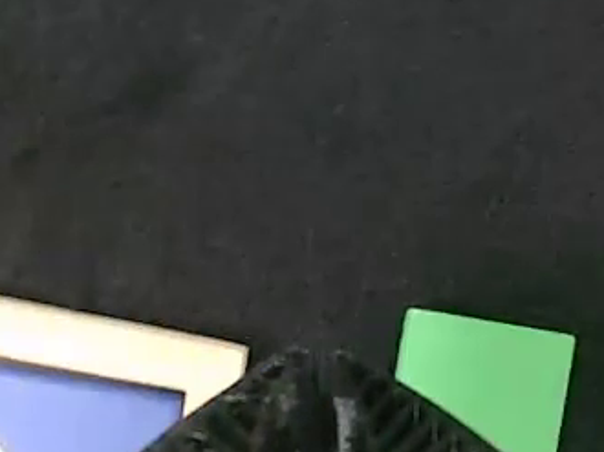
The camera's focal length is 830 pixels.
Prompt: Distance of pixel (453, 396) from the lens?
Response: 16.5 centimeters

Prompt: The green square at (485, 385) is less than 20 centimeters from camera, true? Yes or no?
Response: Yes

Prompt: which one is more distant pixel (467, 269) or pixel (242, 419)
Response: Pixel (467, 269)

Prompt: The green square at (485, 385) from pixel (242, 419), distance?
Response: 6.7 centimeters

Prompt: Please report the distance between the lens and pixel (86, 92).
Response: 18.1 centimeters

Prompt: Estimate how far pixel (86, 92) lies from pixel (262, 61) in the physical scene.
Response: 3.7 centimeters

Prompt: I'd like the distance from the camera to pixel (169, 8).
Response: 18.2 centimeters

